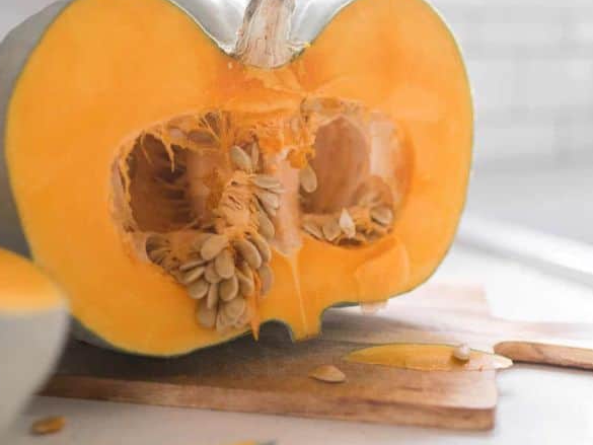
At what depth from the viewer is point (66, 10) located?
436 millimetres

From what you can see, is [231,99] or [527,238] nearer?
[231,99]

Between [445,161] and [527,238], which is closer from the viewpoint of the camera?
[445,161]

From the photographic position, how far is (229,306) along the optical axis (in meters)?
0.49

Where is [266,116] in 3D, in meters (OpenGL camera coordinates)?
(-0.02, 0.06, -0.52)

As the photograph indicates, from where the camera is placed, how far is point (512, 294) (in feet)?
2.20

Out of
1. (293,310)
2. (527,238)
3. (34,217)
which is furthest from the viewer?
(527,238)

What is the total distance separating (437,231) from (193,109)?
0.56ft

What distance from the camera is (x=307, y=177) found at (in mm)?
564

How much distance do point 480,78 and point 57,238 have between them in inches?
29.1

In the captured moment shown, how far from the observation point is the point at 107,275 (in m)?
0.45

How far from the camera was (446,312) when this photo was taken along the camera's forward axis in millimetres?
596

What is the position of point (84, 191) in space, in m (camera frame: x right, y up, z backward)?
(-0.10, 0.02, -0.45)

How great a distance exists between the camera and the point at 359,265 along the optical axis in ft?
1.78

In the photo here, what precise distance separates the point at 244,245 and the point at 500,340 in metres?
0.17

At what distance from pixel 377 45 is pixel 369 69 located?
0.6 inches

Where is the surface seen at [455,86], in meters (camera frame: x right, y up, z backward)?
(0.10, 0.08, -0.55)

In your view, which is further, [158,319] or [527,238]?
[527,238]

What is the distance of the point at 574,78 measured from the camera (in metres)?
1.17

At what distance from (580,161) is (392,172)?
2.30ft

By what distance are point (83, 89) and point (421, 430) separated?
232mm

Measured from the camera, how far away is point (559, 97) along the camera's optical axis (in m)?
1.16

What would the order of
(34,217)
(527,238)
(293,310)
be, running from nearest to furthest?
1. (34,217)
2. (293,310)
3. (527,238)
